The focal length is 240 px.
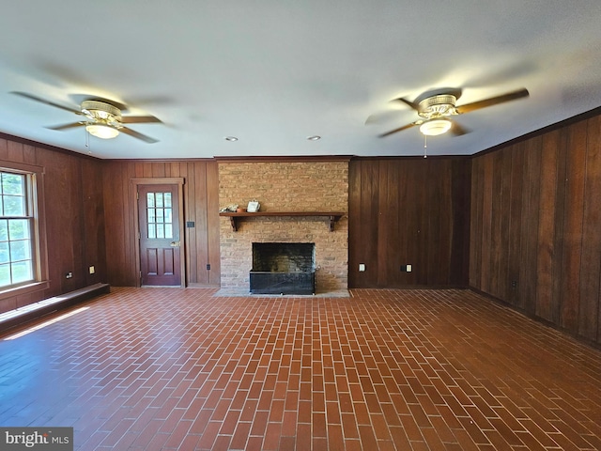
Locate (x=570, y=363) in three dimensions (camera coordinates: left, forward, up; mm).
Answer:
(-2604, 2268, -1327)

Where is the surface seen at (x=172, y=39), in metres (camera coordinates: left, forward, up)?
(0.81, 1.49, 1.18)

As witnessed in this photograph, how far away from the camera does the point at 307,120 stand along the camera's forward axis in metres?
2.77

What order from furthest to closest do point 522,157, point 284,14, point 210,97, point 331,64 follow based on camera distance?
point 522,157
point 210,97
point 331,64
point 284,14

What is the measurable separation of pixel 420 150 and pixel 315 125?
225 cm

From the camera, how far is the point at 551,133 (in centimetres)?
296

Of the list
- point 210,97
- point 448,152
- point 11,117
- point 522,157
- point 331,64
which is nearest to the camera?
point 331,64

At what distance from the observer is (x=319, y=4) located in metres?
1.26

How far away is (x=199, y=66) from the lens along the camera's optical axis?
69.1 inches

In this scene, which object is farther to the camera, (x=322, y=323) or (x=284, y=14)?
(x=322, y=323)

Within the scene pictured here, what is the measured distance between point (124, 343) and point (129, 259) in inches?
106

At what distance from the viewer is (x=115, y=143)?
363cm

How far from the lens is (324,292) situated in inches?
172

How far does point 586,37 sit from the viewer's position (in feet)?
4.72

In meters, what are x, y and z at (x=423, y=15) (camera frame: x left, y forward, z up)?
(-0.69, 1.31, 1.17)

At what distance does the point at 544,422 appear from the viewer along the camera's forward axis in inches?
64.3

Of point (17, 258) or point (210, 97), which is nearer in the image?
point (210, 97)

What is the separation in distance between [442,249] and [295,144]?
11.3ft

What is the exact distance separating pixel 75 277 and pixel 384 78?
221 inches

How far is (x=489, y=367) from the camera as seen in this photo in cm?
220

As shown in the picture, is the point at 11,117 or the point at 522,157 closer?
the point at 11,117

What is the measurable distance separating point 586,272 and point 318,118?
3448mm

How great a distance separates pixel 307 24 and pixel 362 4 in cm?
31
